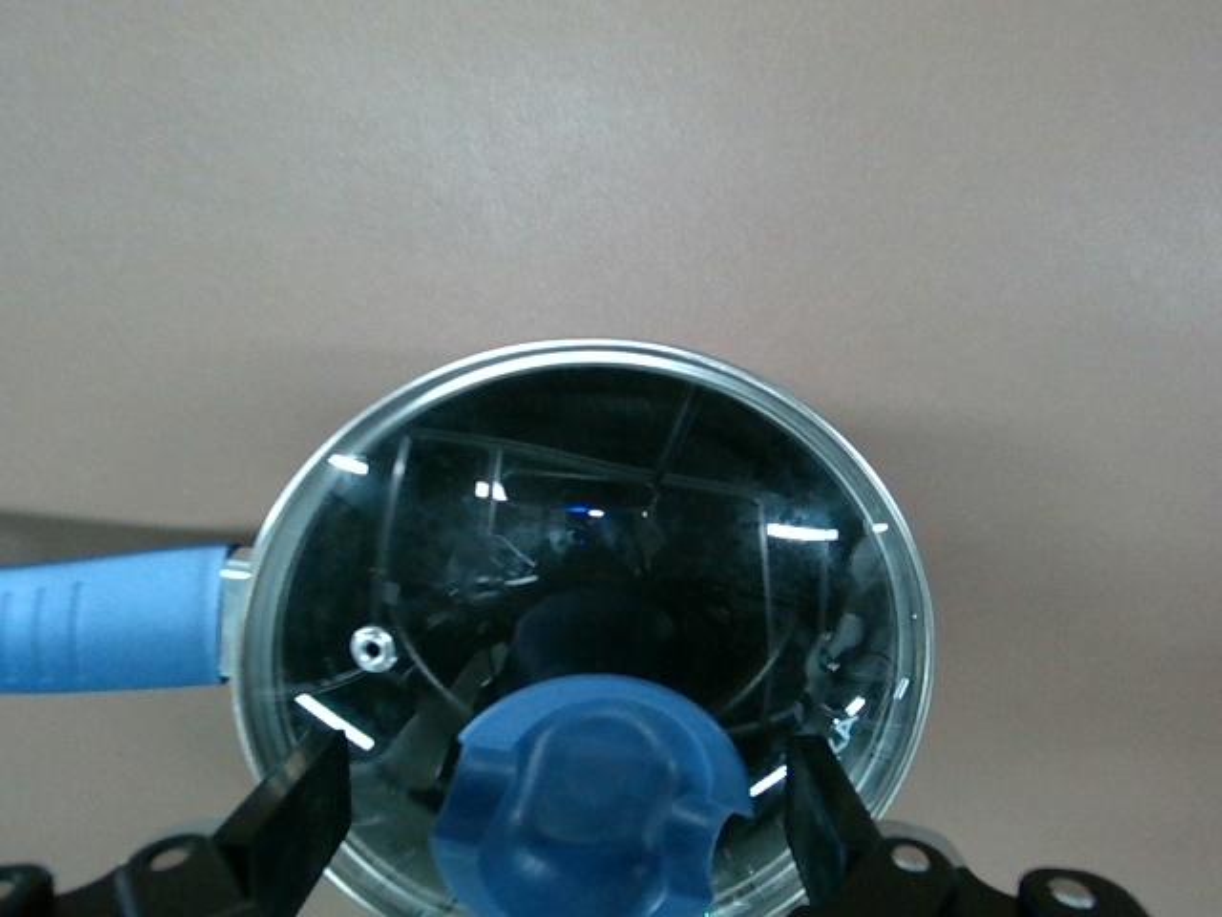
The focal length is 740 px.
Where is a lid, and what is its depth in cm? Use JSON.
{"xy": [558, 507], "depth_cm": 19.0}
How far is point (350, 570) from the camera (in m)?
0.18
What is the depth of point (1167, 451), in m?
0.27
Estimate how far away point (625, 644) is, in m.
0.18
